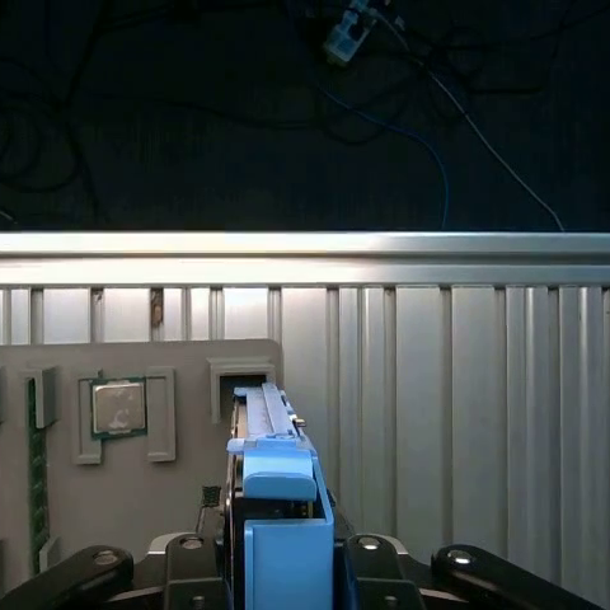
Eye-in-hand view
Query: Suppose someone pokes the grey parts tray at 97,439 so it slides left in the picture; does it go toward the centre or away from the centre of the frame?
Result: away from the centre
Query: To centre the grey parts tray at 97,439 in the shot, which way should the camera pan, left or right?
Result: left
